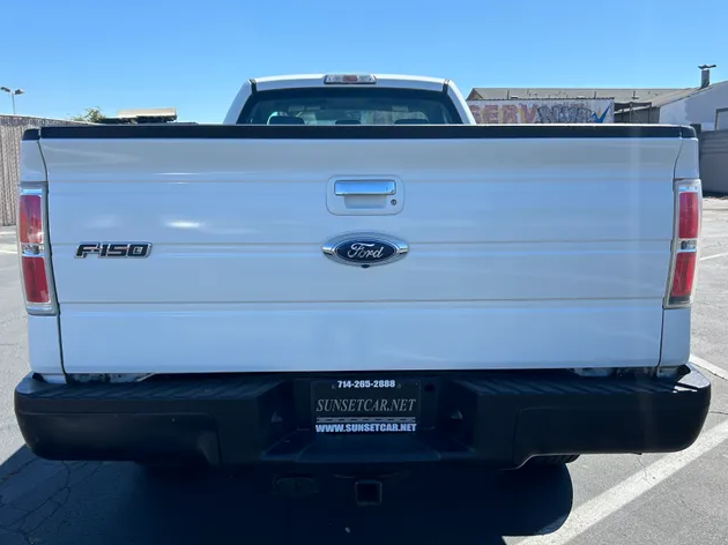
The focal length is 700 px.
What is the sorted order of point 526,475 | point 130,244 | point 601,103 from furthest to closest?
point 601,103, point 526,475, point 130,244

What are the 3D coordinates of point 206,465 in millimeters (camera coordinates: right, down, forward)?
(-627, 769, 2766)

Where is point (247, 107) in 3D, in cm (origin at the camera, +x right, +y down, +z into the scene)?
(-84, -119, 506)

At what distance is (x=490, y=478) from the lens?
4025mm

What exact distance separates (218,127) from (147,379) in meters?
1.02

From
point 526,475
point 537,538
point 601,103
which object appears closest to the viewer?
point 537,538

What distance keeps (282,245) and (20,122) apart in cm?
1831

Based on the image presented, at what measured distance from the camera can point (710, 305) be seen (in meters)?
8.95

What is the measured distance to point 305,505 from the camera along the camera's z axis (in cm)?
371

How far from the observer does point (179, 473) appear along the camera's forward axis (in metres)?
4.01

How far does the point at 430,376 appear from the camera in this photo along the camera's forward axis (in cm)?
279

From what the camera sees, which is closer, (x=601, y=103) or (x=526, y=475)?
(x=526, y=475)

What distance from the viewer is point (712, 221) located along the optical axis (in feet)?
68.1

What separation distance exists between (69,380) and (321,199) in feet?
4.00

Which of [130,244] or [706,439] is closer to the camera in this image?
[130,244]

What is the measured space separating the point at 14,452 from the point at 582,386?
3.53m

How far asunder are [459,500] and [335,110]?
2831mm

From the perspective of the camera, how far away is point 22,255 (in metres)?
2.61

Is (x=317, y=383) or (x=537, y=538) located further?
(x=537, y=538)

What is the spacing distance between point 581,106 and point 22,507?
39.0 meters

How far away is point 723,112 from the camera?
36.9 m

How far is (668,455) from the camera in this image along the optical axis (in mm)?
4367

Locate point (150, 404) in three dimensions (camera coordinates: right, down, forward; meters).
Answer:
(-0.80, 0.49, 2.60)
